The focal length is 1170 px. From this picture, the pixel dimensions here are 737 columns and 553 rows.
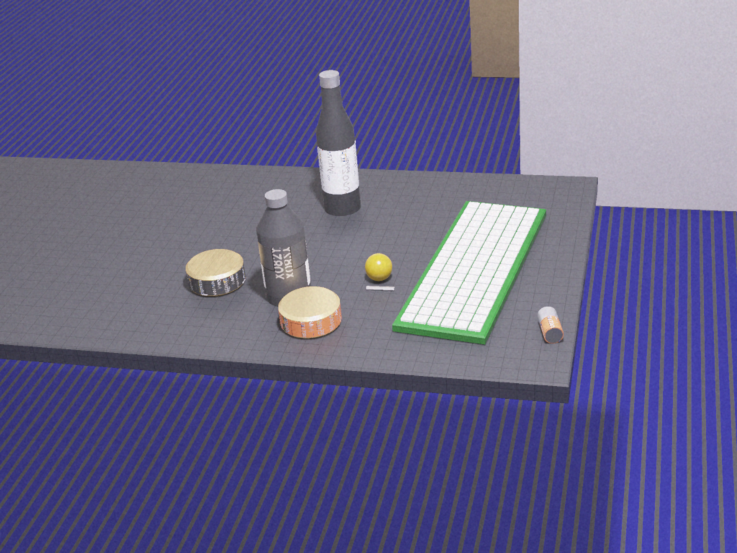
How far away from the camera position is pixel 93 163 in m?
2.125

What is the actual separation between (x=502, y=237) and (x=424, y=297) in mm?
193

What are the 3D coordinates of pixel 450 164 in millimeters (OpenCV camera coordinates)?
(287, -390, 4091)

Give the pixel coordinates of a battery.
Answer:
(550, 325)

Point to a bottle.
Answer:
[281,248]

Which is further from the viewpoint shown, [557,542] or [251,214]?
[557,542]

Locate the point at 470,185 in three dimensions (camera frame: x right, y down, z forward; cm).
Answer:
(16.8, -15.1, 194.1)

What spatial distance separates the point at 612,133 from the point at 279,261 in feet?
7.242

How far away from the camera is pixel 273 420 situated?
116.35 inches

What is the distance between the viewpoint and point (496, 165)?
13.319 ft

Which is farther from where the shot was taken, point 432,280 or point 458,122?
point 458,122

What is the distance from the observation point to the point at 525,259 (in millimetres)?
1723

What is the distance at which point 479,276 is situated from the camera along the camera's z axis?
5.488ft

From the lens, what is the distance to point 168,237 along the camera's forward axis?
1869 mm

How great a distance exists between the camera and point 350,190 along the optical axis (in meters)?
1.867

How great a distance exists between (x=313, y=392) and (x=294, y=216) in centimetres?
146.8

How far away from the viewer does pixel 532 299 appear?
1.639m

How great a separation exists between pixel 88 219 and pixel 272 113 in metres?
2.699

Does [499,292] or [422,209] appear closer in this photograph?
[499,292]
